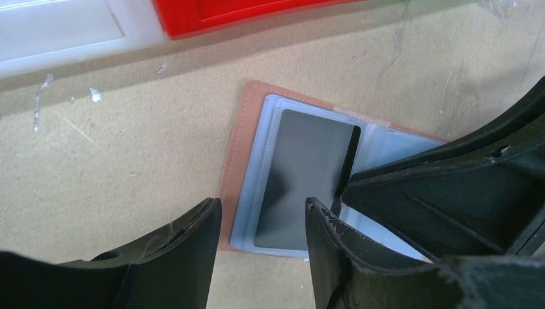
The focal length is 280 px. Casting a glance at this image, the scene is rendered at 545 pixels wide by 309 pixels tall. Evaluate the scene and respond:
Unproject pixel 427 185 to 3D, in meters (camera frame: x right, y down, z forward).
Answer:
(0.078, 0.014, 0.142)

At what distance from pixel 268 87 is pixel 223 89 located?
26 millimetres

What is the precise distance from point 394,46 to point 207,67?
0.404 feet

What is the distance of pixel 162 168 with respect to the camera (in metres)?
0.160

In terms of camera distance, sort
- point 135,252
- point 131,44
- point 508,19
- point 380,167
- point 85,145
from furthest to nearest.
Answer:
1. point 508,19
2. point 380,167
3. point 85,145
4. point 131,44
5. point 135,252

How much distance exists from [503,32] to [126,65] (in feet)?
0.846

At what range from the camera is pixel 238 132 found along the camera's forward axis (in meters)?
0.167

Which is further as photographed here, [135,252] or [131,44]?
[131,44]

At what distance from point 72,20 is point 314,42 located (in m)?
0.122

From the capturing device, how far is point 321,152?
0.180 meters

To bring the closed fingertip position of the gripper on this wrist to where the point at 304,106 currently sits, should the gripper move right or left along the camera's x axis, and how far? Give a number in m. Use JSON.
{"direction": "right", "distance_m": 0.025}

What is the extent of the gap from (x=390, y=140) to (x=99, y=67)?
0.596 ft

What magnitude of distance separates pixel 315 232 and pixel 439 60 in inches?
6.35

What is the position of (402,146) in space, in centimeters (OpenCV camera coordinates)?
(8.9, -0.8, 19.5)

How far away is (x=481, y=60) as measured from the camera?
20.2 centimetres

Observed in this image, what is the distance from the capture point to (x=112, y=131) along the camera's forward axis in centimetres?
15.0

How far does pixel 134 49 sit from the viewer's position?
0.121 m

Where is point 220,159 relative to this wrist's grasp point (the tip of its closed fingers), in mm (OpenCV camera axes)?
(-26, -24, 19)

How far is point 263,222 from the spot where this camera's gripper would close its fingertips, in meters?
0.036

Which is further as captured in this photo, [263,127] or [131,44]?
[263,127]

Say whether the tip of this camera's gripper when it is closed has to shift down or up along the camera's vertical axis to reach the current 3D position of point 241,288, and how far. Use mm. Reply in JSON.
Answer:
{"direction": "down", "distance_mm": 63}

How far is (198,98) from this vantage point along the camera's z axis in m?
0.158

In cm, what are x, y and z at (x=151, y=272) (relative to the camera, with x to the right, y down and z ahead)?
(-2.9, 2.7, 6.4)

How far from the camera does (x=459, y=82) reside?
200mm

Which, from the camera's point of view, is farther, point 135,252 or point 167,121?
point 167,121

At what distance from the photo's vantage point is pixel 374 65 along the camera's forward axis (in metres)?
0.181

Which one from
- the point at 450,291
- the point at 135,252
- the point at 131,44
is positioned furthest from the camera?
the point at 131,44
